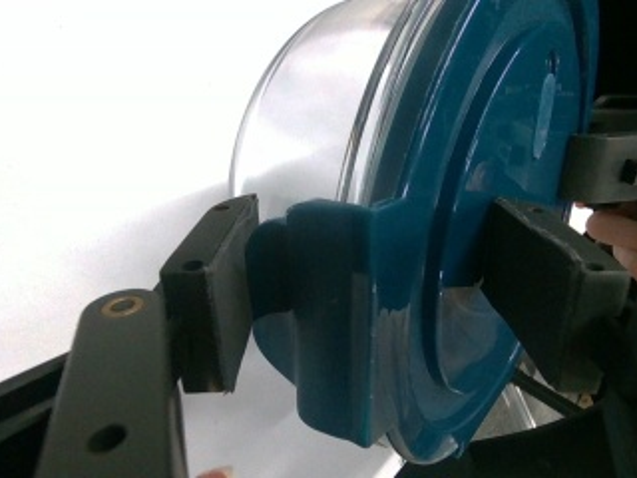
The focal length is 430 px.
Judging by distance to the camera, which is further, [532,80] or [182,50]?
[182,50]

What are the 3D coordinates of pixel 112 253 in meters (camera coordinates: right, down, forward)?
(-0.070, 0.005, 0.152)

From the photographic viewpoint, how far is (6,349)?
0.127m

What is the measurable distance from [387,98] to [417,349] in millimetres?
59

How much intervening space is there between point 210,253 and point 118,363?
0.026 metres

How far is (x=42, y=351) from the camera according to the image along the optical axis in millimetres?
132

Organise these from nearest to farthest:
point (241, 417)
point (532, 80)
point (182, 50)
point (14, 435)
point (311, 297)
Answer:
point (14, 435) < point (311, 297) < point (532, 80) < point (241, 417) < point (182, 50)

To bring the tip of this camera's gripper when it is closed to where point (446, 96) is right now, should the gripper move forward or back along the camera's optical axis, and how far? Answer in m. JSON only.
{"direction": "back", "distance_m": 0.020}

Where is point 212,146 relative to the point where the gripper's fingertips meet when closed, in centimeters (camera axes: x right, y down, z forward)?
(-5.8, -3.6, 8.3)

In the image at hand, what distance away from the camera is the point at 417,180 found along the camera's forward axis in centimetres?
8.7

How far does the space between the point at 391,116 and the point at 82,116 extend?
0.403 ft

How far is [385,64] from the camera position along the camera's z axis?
3.65 inches

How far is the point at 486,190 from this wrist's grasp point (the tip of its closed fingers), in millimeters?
33

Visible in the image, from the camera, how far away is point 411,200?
0.286ft

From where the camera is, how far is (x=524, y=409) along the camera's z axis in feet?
5.092

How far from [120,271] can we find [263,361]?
0.064 metres

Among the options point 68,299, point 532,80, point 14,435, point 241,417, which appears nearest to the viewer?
point 14,435

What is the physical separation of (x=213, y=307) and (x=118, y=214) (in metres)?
0.097

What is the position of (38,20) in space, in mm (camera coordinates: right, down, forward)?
(-99, -78, 160)

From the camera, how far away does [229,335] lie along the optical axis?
0.084m

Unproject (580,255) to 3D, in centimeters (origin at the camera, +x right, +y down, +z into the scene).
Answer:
(4.8, 0.3, 7.5)

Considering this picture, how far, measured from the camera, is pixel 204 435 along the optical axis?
0.153 metres

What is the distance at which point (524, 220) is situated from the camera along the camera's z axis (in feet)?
0.300

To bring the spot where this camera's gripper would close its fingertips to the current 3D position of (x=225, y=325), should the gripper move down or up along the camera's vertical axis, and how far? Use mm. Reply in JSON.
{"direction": "down", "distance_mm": 21}

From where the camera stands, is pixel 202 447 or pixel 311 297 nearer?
pixel 311 297

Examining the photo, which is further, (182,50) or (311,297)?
(182,50)
